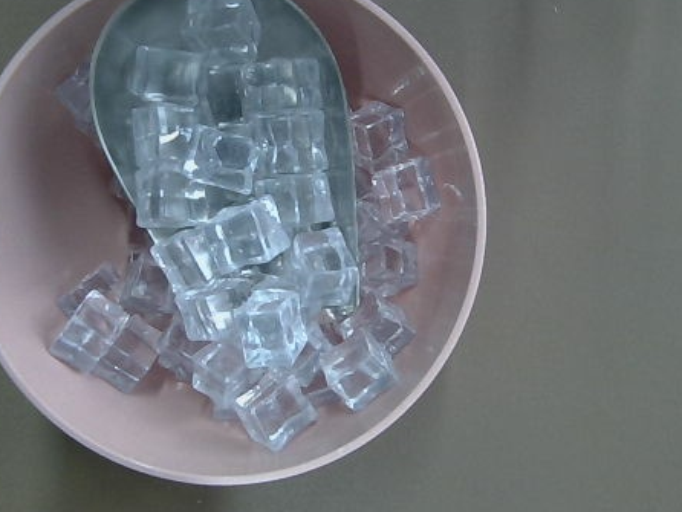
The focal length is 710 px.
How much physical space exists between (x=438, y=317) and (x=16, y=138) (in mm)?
186

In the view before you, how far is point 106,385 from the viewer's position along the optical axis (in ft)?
0.99

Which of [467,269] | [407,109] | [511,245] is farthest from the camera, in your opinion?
[511,245]

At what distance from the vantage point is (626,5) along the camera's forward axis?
1.185 ft

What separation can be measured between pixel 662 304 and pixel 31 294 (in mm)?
303

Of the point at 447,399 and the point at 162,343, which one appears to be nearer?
the point at 162,343

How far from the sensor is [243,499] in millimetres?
366

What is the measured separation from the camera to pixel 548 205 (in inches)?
14.30

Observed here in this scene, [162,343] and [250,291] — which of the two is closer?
[250,291]

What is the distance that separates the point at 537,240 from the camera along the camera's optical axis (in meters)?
0.36

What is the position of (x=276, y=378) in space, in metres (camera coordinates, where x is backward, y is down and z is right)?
(-0.290, 0.050, -0.027)

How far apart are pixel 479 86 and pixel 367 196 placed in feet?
0.32

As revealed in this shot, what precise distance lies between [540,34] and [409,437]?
217mm

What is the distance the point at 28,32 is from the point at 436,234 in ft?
0.77

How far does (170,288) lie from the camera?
11.95 inches

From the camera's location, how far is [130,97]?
275 mm

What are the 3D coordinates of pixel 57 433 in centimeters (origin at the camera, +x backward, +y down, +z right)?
(-36.5, 9.2, -14.7)

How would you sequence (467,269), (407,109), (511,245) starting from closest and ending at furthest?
(467,269) → (407,109) → (511,245)

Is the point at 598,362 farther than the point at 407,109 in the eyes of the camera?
Yes

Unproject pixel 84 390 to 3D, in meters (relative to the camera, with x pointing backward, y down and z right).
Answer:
(-0.292, 0.056, -0.106)

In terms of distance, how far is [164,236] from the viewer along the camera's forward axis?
0.28m

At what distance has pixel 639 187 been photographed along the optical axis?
0.36 meters

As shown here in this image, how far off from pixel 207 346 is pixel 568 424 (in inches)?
7.64
